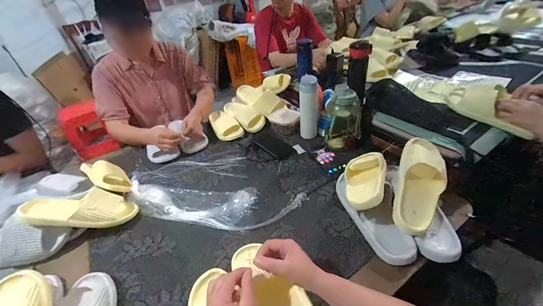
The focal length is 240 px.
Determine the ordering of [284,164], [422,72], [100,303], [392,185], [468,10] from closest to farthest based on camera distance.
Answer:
[100,303] < [392,185] < [284,164] < [422,72] < [468,10]

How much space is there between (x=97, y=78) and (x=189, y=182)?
624 millimetres

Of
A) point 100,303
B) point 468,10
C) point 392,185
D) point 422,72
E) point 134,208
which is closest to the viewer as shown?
point 100,303

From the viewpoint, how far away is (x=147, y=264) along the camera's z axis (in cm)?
57.3

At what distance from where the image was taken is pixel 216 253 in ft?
1.869

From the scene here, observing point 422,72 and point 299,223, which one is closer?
point 299,223

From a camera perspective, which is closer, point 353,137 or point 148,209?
point 148,209

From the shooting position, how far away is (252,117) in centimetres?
109.7

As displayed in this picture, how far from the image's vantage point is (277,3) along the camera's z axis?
1.356m

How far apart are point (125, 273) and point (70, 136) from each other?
1845 mm

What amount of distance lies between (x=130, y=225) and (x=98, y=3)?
0.833 m

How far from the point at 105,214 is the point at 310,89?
0.687 metres

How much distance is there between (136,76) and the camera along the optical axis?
105.1 cm

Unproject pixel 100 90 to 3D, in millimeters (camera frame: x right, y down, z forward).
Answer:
(-702, -256, 989)

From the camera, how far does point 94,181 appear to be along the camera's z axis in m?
0.697

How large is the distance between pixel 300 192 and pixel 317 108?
1.040 ft

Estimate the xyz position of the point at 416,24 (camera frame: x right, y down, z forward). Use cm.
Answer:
(76.0, -67.2, 126.2)

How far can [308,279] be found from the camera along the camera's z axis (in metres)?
0.418

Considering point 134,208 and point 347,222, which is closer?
point 347,222

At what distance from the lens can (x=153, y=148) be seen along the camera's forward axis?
0.895 meters

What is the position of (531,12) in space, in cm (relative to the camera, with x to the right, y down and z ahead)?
(121.6, -65.5, 112.4)

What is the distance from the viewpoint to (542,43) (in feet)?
3.604

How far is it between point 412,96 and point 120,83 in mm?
1123
